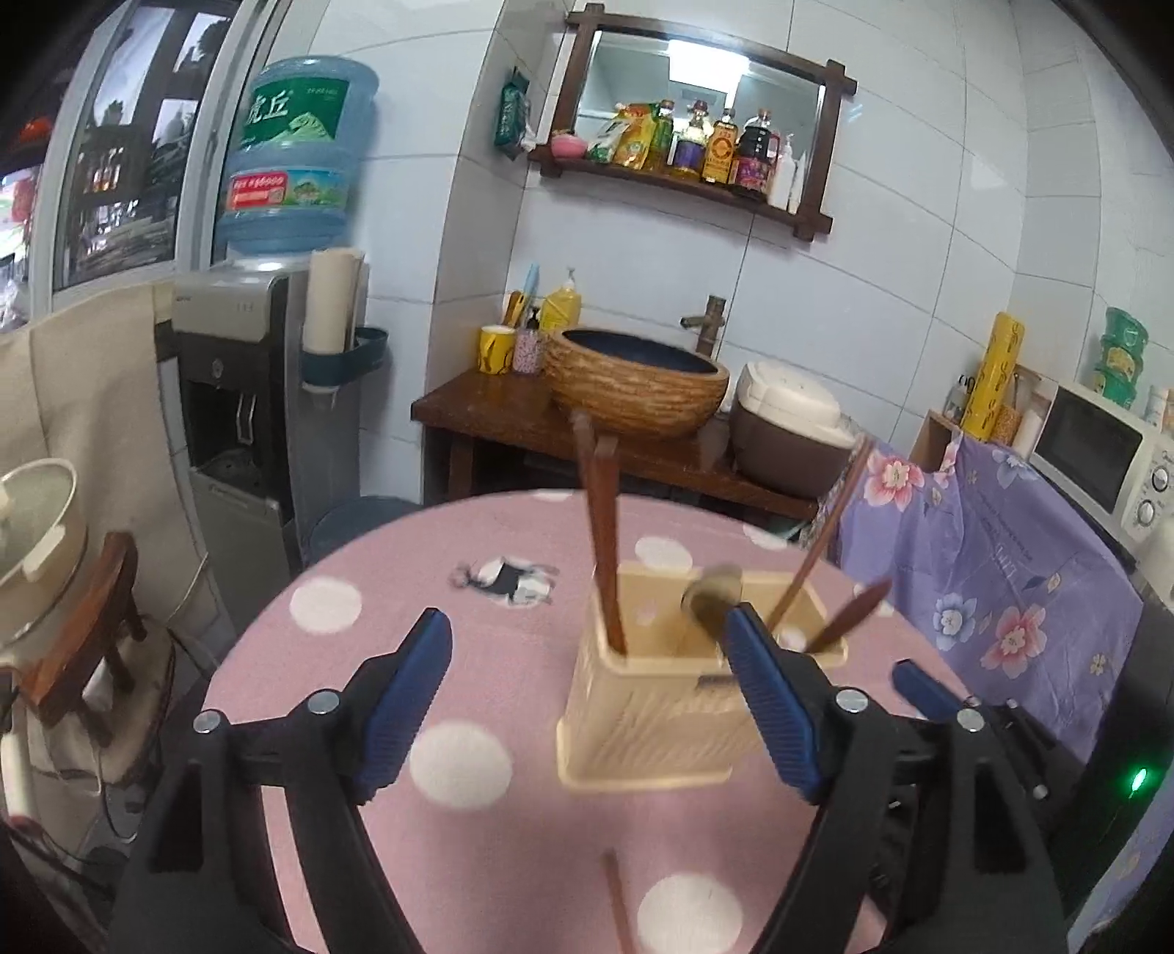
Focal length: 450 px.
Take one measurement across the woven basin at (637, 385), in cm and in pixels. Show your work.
Physical size ≈ 34.9 cm
Edge pixels: (544, 363), (719, 405)
Size in the image = sqrt((719 - 544)^2 + (405 - 363)^2) = 180 px
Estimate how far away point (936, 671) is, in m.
0.408
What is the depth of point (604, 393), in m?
0.787
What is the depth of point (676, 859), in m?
0.223
